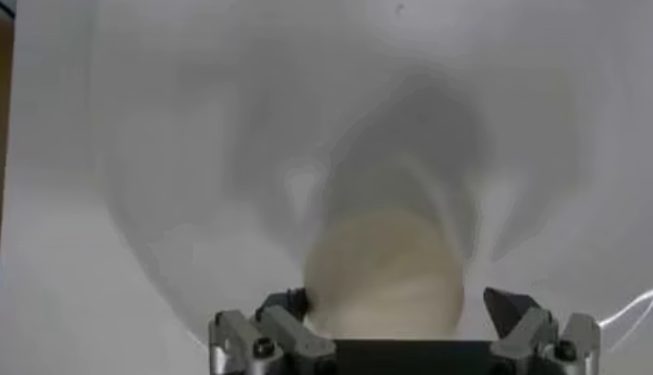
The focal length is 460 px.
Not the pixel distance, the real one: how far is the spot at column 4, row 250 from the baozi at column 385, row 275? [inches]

7.7 in.

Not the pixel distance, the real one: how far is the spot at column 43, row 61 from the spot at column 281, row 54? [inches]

4.7 in.

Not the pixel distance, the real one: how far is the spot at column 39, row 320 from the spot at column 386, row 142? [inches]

8.1 in.

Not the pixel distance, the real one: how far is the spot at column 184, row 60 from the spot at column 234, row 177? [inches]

2.4 in.

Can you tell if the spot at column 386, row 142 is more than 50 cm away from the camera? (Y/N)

N.

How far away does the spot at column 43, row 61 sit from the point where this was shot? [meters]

0.247 m.

